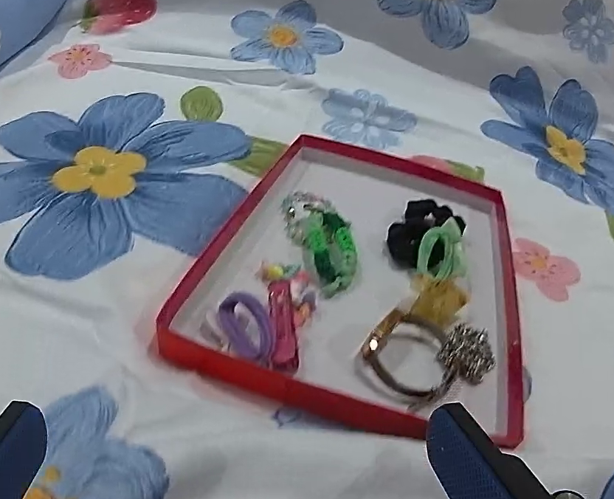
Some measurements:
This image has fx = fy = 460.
Hey, which is nearer the camera, point [237, 181] or point [517, 63]? Tell me briefly. -> Between point [237, 181] and point [517, 63], the one closer to the camera is point [237, 181].
Roughly how far is point [590, 279] from point [237, 181] in the actual scene? Tell me briefly. -> The straight-line distance between point [590, 279] and point [237, 181] is 34.8 centimeters.
What's the as-the-crow-flies distance from point [392, 49] to point [517, 63]? Tell me briefly. -> Between point [392, 49] and point [517, 63], the distance is 19.1 centimeters.
Camera-wise, point [114, 329] or point [590, 279], which is closer? Tell me briefly. -> From the camera's viewpoint, the closer of point [114, 329] and point [590, 279] is point [114, 329].
Give me the depth of point [29, 221]. Tell me briefly. -> Along the camera's viewing axis, point [29, 221] is 30.4 centimeters out.
Camera distance of point [392, 49]? Tell me briefly. -> Along the camera's viewing axis, point [392, 49] is 57.7 centimeters out.
